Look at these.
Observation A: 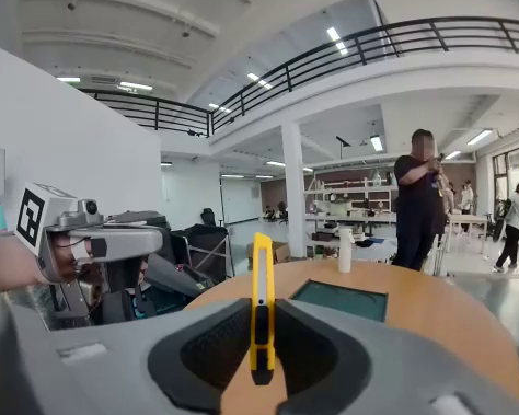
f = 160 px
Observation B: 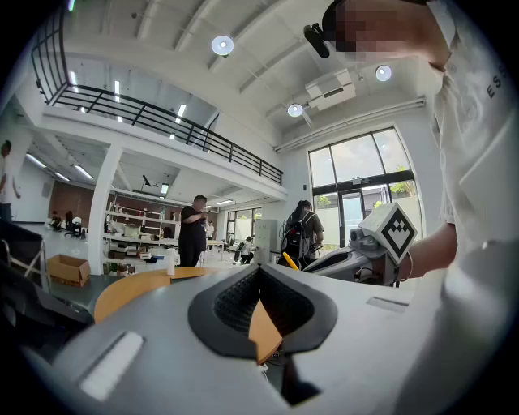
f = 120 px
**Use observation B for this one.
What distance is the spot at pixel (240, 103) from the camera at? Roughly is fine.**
I'd say 3.7m.

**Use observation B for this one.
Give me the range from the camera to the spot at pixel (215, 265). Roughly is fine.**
3.9m.

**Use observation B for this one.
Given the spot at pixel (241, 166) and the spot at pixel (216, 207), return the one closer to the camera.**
The spot at pixel (241, 166) is nearer.

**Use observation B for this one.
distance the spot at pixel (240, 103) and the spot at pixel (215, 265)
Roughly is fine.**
I'd say 5.9m.

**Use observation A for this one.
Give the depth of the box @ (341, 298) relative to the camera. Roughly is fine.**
0.4m, roughly.

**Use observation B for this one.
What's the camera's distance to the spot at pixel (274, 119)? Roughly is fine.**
Maybe 4.5m.

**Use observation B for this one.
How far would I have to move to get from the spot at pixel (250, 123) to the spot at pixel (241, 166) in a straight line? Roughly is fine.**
approx 1.9m

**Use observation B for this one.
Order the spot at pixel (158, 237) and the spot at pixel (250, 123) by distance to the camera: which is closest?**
I'd say the spot at pixel (158, 237).

